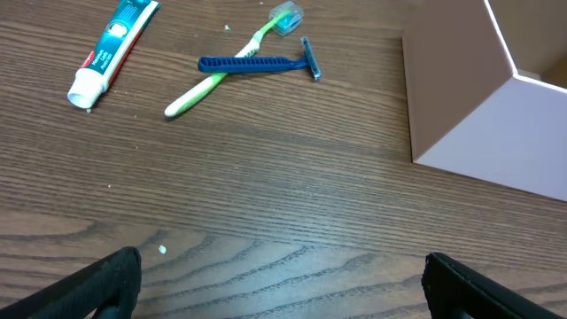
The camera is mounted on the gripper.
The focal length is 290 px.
[INFO] gripper line-up move for the box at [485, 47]: Right: 140 millimeters / up: 56 millimeters.
[INFO] approach-axis distance from the jaw tips to the box: 143 millimeters.
